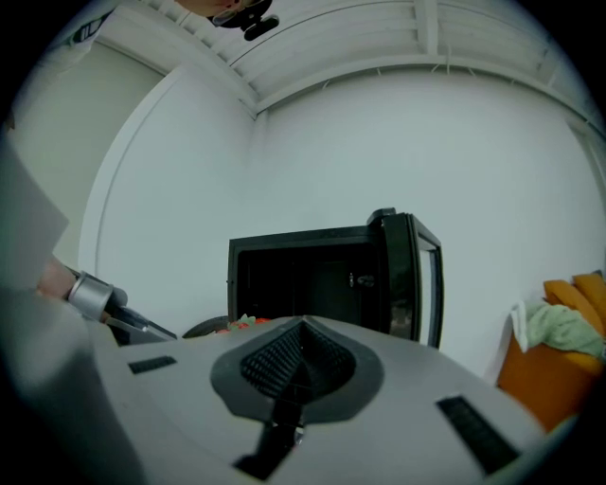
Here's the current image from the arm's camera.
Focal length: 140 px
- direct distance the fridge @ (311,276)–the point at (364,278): 0.320 m
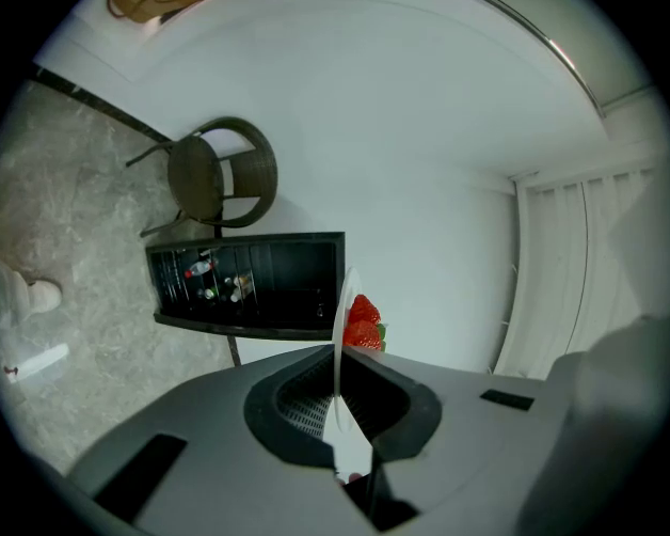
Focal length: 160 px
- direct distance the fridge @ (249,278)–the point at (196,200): 0.488 m
